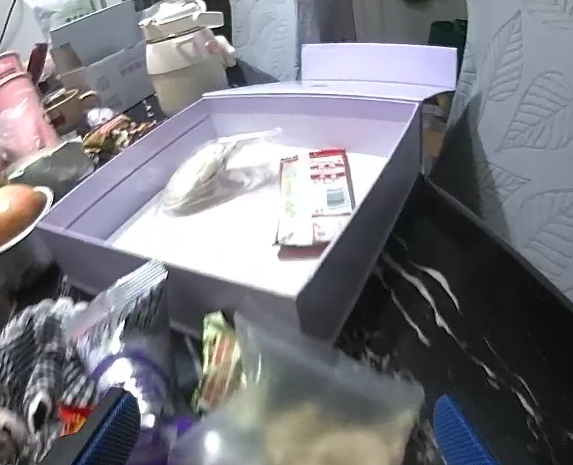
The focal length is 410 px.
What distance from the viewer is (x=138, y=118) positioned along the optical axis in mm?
586

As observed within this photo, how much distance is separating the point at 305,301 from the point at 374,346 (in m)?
0.060

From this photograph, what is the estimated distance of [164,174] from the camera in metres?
0.368

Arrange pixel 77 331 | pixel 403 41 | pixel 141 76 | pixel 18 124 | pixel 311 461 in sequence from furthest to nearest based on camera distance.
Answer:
1. pixel 403 41
2. pixel 141 76
3. pixel 18 124
4. pixel 77 331
5. pixel 311 461

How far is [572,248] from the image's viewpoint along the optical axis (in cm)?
37.5

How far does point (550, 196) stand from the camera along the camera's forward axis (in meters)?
0.402

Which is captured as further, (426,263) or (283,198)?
(283,198)

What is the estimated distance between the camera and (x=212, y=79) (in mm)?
490

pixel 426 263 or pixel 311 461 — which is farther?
pixel 426 263

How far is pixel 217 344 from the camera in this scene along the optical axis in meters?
0.175

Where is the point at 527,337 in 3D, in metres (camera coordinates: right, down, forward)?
(0.130, 0.053, 0.186)

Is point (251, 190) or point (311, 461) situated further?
point (251, 190)

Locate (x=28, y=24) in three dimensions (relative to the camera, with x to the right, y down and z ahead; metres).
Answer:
(-0.657, -0.558, 0.798)

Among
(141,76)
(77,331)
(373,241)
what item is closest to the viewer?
(77,331)

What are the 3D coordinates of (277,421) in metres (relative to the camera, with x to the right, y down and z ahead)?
(-0.003, 0.068, 0.137)

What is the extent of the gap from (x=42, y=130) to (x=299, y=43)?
1.227 feet

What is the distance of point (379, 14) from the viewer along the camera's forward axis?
1.791 m

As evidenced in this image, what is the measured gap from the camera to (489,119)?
0.473 metres

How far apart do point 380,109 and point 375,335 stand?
0.194m

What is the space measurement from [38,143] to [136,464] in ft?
1.529

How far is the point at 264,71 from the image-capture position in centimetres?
72.2

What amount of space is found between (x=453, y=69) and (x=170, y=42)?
35.0 centimetres

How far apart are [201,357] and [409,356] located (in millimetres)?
113
